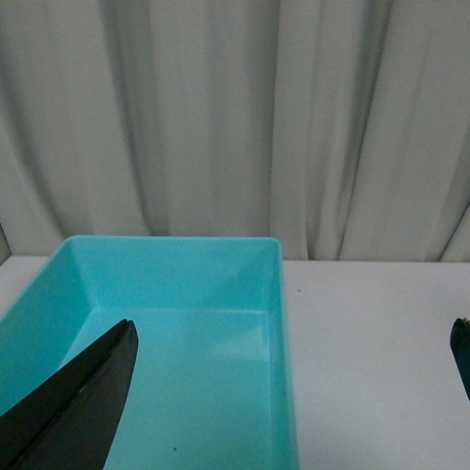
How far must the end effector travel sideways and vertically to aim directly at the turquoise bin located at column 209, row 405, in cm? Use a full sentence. To aim the arm at the turquoise bin, jog it 5.0cm left and 24.9cm down.
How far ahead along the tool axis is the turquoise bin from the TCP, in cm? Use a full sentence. Measured along the approach axis, the fingertips are short of the turquoise bin by 16.3cm.
